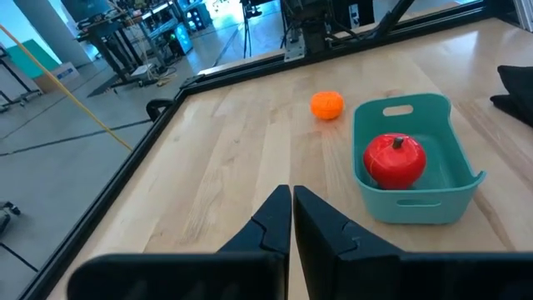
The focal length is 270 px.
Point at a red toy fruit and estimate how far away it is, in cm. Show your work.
Pixel: (395, 154)
Endpoints: (373, 139), (414, 180)
Size in the image = sqrt((414 - 373)**2 + (180 - 139)**2) = 58 px
Physical size ~ 5.5 cm
Depth = focal length * physical size / size in the image = 270 * 5.5 / 58 = 25.6 cm
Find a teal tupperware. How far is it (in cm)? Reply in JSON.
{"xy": [431, 203], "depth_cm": 22.3}
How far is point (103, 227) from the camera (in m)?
0.390
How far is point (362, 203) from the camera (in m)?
0.289
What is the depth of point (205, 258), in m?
0.035
